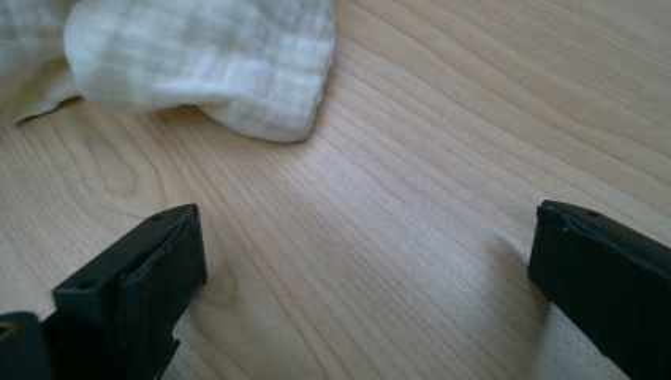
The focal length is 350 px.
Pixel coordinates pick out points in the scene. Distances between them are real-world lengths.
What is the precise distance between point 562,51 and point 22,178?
202 millimetres

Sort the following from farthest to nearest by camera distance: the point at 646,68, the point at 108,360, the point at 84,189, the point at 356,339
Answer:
the point at 646,68 > the point at 84,189 > the point at 356,339 > the point at 108,360

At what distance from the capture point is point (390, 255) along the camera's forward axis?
9.9cm

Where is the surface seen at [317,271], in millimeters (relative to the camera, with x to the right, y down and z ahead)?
(-5, 23, 97)

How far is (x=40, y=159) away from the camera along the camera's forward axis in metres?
0.115

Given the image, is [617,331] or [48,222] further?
[48,222]

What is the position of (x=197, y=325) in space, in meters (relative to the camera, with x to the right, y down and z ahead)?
(-0.036, 0.036, 0.090)

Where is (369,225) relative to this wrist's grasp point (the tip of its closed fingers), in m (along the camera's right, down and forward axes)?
(0.002, 0.004, -0.009)

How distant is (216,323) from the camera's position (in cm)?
9.1

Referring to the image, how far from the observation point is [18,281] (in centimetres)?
9.6

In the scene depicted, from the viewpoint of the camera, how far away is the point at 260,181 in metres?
0.110

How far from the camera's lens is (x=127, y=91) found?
9.5 cm

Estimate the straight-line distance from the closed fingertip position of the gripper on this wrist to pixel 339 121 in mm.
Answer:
33

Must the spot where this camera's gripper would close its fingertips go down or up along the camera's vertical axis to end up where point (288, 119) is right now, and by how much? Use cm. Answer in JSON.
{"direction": "up", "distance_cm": 2.9}

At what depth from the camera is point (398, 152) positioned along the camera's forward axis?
0.378ft

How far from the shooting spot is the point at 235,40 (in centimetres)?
10.0

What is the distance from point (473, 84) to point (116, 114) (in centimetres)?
13.2

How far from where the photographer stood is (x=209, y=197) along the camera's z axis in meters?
0.108

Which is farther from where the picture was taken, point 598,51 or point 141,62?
point 598,51

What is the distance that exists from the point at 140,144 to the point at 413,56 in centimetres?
10.7

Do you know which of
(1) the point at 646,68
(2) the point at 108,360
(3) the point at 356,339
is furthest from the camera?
(1) the point at 646,68

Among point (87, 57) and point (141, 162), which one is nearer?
point (87, 57)

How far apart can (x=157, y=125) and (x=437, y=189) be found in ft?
0.323

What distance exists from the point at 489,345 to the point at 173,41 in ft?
0.386

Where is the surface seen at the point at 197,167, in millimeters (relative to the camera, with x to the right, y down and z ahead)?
(-45, -7, 113)

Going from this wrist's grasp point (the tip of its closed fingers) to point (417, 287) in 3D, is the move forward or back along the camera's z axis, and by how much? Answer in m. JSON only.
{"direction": "back", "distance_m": 0.018}

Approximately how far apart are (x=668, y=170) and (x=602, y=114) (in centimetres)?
2.7
